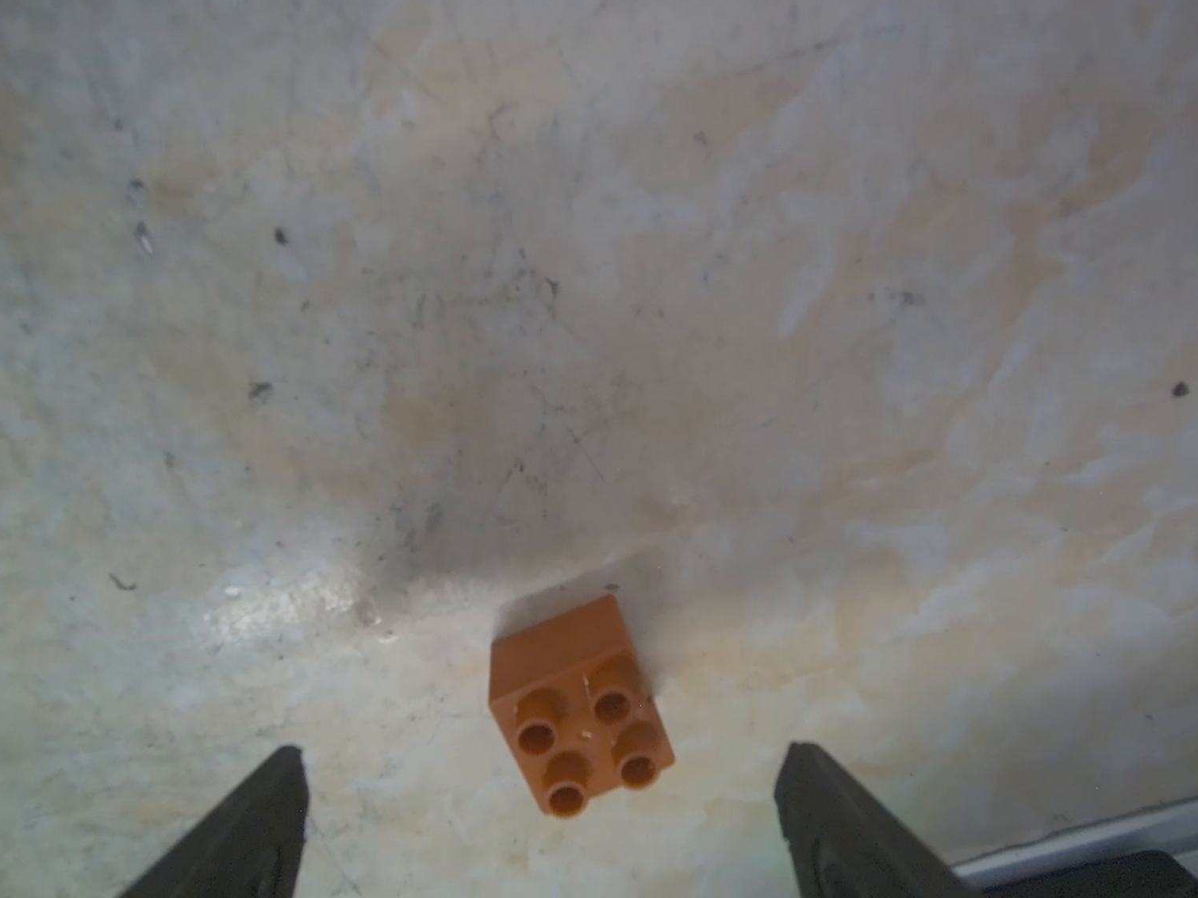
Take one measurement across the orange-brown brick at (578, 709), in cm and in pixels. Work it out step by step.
Physical size ≈ 3.0 cm
Edges: (505, 739), (646, 683)
Size in the image = √((646 - 505)² + (739 - 683)²) = 152 px
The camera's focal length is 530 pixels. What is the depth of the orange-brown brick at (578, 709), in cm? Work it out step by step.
Depth = focal length × physical size / size in the image = 530 × 3.0 / 152 = 10.5 cm
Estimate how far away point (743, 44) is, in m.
0.095
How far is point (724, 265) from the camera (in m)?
0.105
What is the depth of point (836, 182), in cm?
10.2
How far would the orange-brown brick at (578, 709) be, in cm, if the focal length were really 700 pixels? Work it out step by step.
Depth = focal length × physical size / size in the image = 700 × 3.0 / 152 = 13.8 cm
